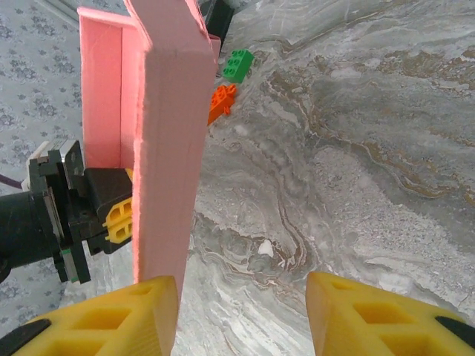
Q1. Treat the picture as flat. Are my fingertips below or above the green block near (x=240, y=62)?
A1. below

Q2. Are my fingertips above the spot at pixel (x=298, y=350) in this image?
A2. yes

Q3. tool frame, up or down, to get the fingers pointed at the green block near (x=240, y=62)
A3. up

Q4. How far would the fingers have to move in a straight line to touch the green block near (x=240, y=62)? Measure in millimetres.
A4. 414 millimetres

